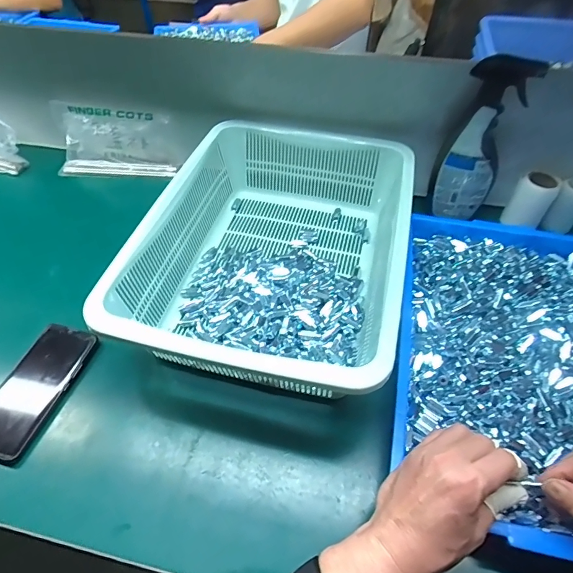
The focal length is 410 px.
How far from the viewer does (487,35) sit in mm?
766

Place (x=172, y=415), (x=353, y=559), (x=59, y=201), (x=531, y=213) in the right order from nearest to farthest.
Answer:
(x=353, y=559) → (x=172, y=415) → (x=531, y=213) → (x=59, y=201)

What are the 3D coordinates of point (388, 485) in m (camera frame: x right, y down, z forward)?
(0.090, 0.175, 0.359)

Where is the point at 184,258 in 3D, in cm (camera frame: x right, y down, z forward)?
(-14.7, -4.0, 58.8)

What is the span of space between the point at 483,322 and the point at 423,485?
0.797ft

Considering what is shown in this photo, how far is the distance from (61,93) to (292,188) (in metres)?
0.564

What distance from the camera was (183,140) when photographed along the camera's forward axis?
827mm

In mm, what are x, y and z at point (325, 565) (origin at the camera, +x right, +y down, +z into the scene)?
(31, 224, 328)

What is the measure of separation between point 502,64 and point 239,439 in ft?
1.826

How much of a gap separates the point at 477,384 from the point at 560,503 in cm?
14.8

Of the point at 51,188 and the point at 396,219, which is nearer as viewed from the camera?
the point at 396,219

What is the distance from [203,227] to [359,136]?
32.3 cm

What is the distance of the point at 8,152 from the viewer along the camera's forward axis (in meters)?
0.763

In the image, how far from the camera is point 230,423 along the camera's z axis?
0.464 m

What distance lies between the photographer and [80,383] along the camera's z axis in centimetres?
49.4

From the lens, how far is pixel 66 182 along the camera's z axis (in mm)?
829

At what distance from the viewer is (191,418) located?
0.471 metres

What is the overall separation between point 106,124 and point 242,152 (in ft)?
0.827

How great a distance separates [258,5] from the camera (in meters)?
1.223

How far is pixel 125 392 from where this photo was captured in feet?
1.627

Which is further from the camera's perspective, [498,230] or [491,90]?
[498,230]

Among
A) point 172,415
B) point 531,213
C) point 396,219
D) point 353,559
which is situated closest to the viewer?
point 353,559

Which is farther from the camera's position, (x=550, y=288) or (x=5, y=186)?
(x=5, y=186)
